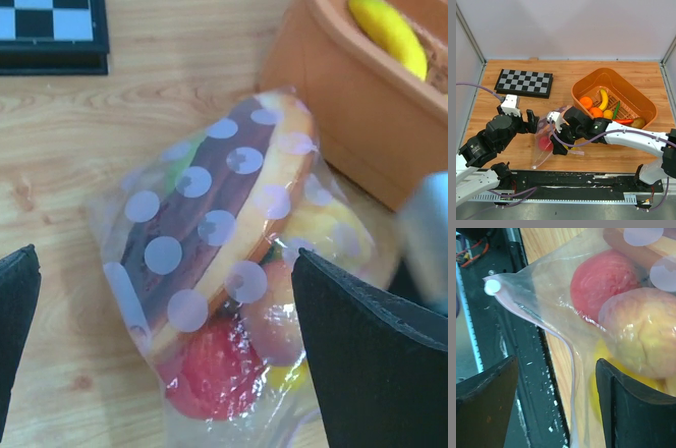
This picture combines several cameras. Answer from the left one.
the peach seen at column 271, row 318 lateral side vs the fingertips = right
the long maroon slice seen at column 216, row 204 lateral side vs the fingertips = right
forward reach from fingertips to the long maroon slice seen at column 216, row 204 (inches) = 4
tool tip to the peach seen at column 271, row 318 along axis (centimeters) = 4
